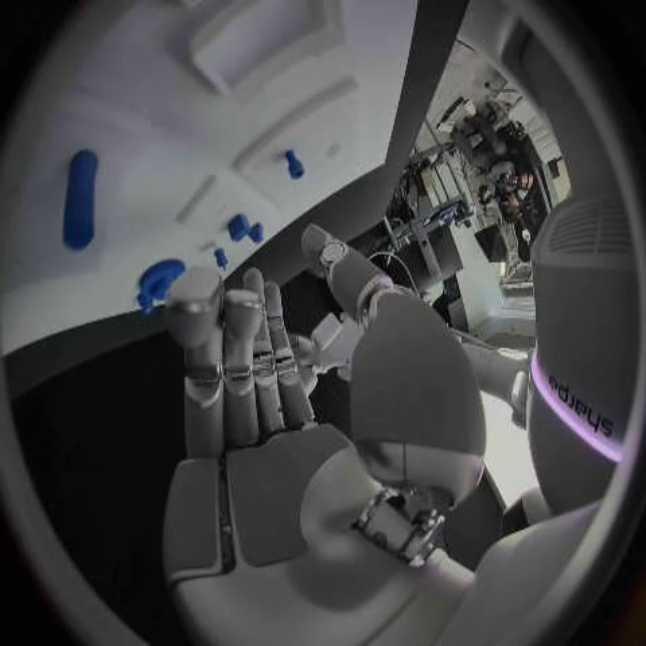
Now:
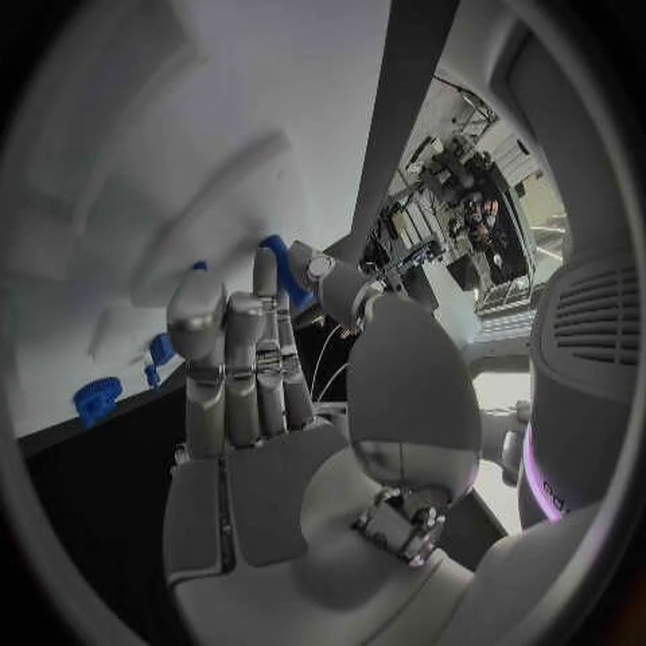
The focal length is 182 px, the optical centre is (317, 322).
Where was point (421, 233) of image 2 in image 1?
[450, 193]
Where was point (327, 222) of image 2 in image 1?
[371, 148]
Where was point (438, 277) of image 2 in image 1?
[464, 242]
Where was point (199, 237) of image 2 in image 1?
[297, 133]
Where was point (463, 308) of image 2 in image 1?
[488, 279]
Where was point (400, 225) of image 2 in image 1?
[428, 182]
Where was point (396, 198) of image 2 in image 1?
[425, 154]
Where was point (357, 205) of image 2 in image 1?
[393, 139]
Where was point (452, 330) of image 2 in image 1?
[475, 300]
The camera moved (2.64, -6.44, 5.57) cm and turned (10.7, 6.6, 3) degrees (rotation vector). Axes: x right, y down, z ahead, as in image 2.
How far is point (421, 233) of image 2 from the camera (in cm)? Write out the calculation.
Same point in image 1: (450, 193)
Lens distortion: too large to triangulate
Depth ≈ 255.5 cm
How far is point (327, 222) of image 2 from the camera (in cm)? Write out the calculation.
Same point in image 1: (371, 148)
Lens distortion: too large to triangulate
Depth ≈ 16.9 cm
